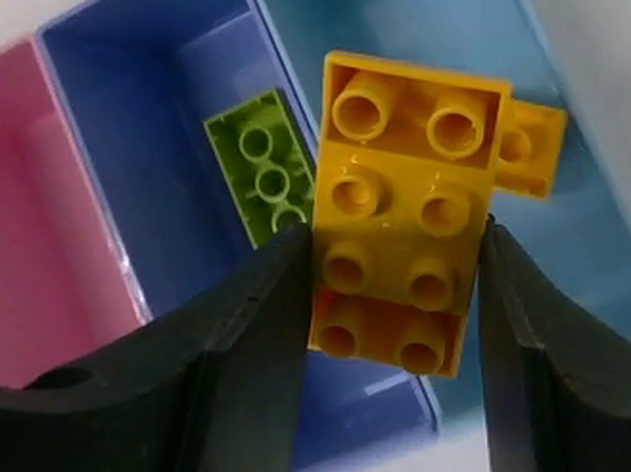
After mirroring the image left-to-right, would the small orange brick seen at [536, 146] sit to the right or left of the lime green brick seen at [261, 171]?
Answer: left
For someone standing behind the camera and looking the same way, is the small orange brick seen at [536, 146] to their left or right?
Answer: right
